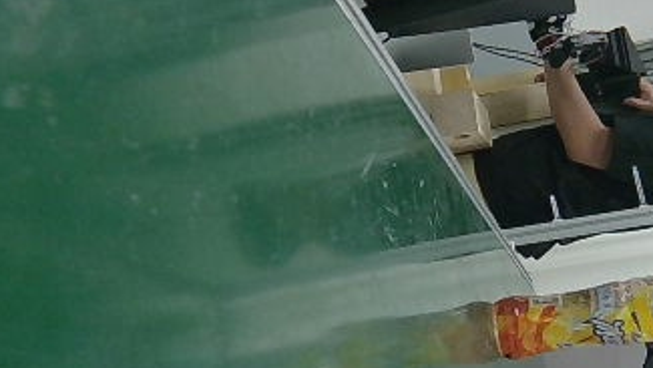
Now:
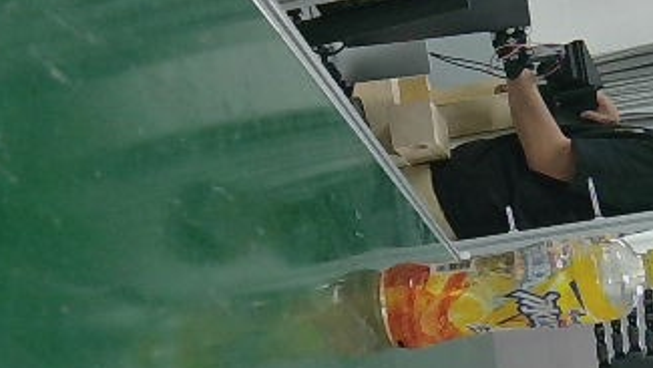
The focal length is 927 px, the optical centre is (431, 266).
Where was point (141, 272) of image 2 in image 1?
[234, 254]
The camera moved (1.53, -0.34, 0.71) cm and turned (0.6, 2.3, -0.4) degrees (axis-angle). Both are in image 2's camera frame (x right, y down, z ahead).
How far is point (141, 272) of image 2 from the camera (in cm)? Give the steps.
Match in image 1: (234, 254)
Lens distortion: small
Without the rotation = (234, 254) rotated by (-0.6, -2.3, 0.4) degrees = (195, 262)
Shift in x = 195 − 141 = 54 px
Pixels from centre = 195 − 431 = -236 px
Depth = (focal length × move right − pixels from centre × move ahead) / shift = (927 × 1.53 − (-236) × 0.71) / 54 = (1418.31 − (-167.56)) / 54 = 1585.87 / 54 = 29.4 cm
